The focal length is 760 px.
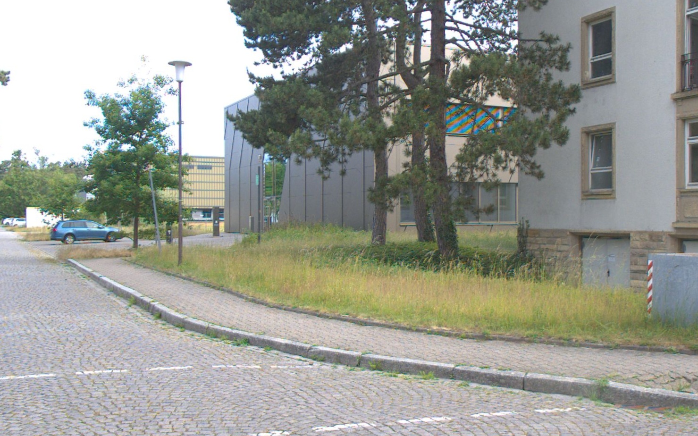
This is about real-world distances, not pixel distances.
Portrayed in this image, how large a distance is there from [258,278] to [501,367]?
811 centimetres

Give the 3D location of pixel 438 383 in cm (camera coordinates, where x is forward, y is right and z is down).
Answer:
(780, 92, 162)

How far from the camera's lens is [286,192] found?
5032 cm

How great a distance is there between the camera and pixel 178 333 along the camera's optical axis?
11361 mm

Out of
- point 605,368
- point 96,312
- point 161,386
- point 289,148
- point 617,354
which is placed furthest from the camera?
point 289,148

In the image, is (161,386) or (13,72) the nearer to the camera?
(161,386)

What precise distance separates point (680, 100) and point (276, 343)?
16.5m

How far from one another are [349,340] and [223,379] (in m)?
2.65

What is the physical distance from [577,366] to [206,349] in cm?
448

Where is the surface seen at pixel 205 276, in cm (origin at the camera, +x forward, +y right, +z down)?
(1775, -332, 130)

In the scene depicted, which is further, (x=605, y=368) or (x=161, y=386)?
(x=605, y=368)

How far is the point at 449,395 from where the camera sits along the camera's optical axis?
7297 mm

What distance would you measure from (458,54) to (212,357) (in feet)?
51.5

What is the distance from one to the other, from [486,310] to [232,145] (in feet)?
172

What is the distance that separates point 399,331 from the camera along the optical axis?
10.5 m

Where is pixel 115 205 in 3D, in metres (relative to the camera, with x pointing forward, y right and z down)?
(30.19, -9.16, -0.47)

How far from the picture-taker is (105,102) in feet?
106

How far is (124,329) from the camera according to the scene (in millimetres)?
11438

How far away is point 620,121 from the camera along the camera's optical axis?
76.9 feet

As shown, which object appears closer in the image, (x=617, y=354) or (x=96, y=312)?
(x=617, y=354)

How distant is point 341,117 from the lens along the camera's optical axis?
71.5ft

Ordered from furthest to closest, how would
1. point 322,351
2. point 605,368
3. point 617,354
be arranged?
point 322,351
point 617,354
point 605,368

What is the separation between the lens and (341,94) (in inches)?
1053
